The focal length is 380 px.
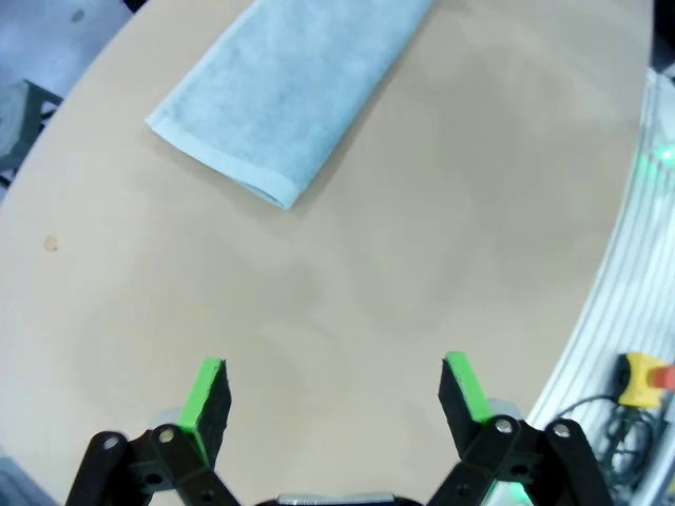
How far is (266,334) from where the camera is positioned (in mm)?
315

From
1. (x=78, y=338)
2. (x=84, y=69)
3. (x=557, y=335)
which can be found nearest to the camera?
(x=78, y=338)

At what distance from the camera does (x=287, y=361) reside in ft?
1.030

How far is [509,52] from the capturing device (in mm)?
360

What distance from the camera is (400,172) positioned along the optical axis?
33.6cm

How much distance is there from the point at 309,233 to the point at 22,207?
0.316 m

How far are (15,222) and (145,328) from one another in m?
0.203

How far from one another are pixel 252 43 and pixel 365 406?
363mm

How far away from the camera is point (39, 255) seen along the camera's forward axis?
1.007 feet

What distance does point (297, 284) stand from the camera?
321 millimetres

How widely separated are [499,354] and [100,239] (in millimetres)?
387

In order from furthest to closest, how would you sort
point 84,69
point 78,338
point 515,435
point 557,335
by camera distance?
point 84,69
point 557,335
point 78,338
point 515,435

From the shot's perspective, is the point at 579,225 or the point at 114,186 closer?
the point at 114,186

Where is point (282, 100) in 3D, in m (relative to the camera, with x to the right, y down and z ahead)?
(-0.050, -0.148, 0.334)

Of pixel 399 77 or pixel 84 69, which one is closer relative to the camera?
pixel 399 77

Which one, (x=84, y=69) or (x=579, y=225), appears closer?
(x=579, y=225)

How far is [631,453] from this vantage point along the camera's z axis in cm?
45.2

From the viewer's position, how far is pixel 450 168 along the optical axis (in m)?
0.340

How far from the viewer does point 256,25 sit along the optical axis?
0.342 meters

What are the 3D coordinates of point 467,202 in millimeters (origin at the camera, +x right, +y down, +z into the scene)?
(121, -52, 338)

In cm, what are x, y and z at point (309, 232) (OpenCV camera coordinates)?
(-2.3, -2.3, 32.5)

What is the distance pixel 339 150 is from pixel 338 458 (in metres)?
0.275

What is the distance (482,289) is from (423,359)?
84 millimetres
